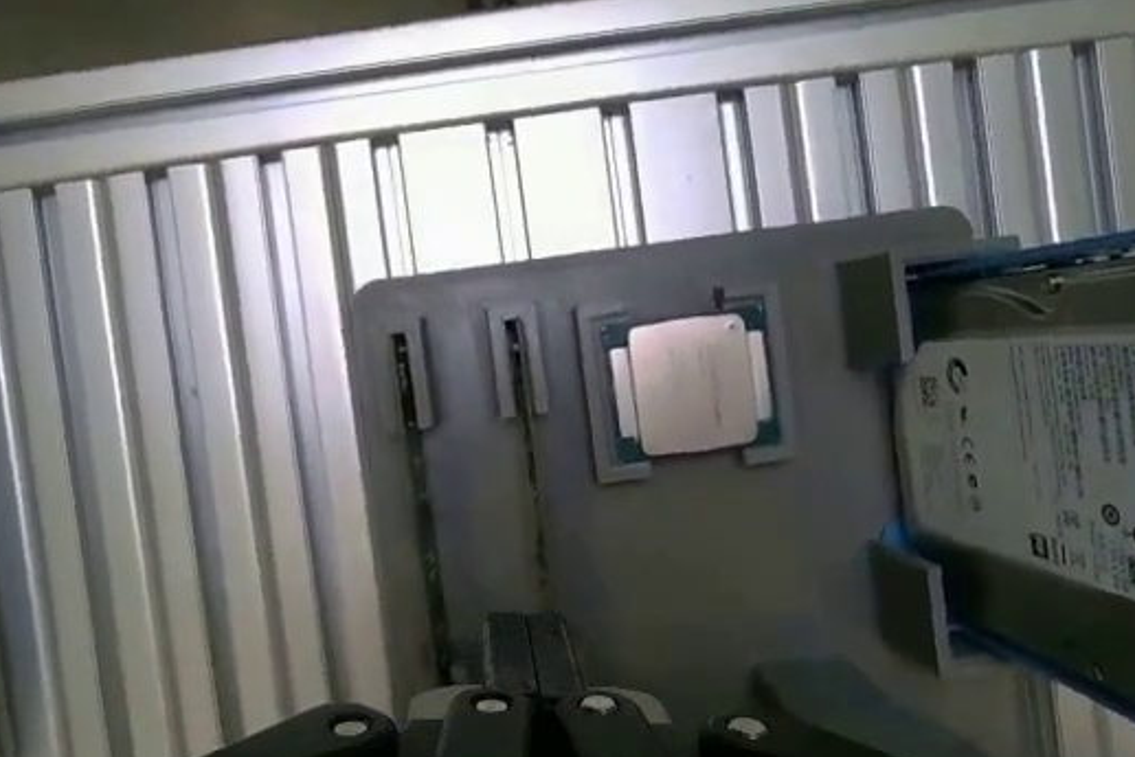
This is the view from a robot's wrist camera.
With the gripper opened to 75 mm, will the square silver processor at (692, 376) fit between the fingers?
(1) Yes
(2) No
1
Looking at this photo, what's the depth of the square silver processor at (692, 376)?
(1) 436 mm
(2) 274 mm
2
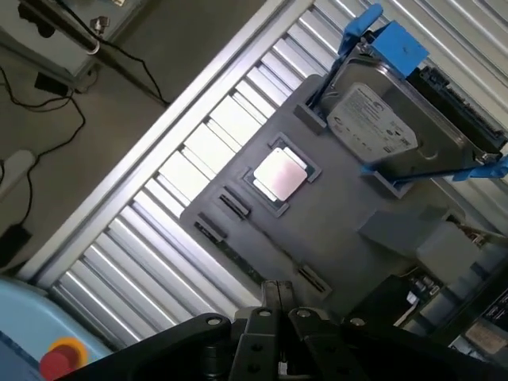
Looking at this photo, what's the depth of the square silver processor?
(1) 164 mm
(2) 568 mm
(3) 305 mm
3
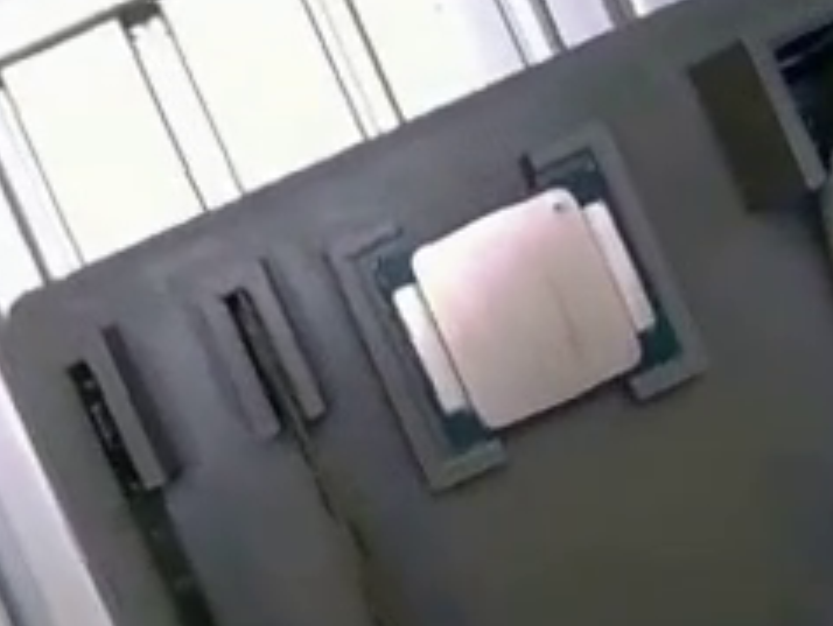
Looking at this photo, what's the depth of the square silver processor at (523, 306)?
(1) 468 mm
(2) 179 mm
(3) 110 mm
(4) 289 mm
4
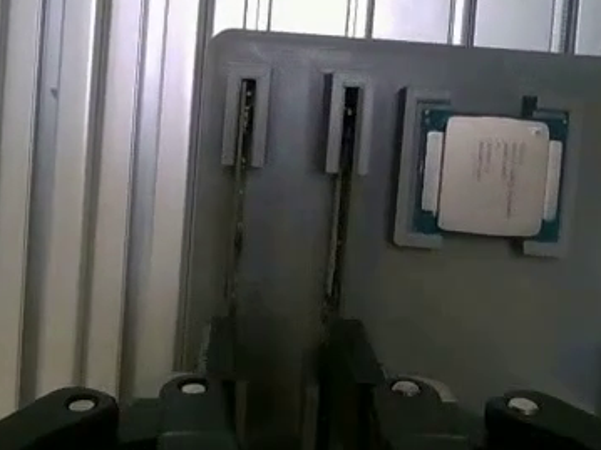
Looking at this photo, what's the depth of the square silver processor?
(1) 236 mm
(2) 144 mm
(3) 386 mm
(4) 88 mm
1
